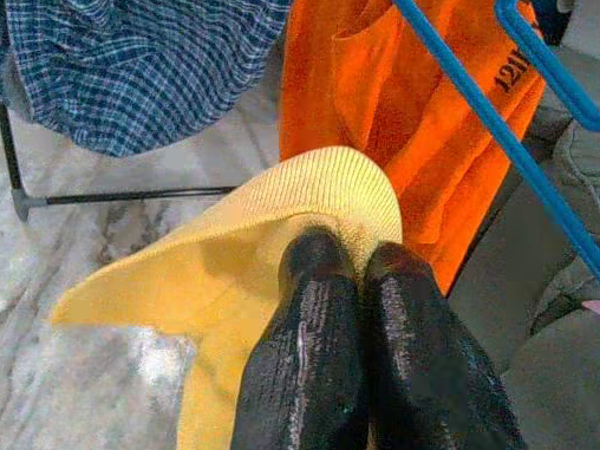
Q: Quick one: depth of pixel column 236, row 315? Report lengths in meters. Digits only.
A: 0.145
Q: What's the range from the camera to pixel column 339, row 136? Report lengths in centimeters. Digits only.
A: 52.3
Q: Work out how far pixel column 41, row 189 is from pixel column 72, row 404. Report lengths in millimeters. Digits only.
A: 416
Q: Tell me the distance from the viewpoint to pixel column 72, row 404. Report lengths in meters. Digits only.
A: 0.691
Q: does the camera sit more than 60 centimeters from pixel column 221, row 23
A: nope
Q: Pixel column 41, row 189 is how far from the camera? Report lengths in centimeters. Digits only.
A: 90.0
